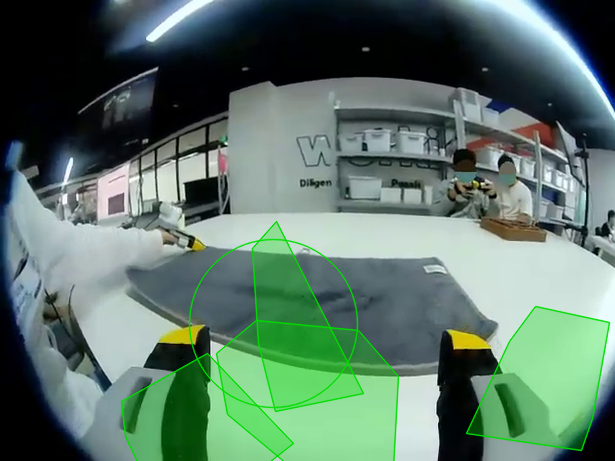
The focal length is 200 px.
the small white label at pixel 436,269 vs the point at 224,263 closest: The small white label at pixel 436,269
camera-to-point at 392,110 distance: 1.84 m
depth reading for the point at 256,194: 2.89 m
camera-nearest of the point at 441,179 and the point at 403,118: The point at 403,118
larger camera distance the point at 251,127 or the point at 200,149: The point at 200,149
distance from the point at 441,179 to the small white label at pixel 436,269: 2.69 m
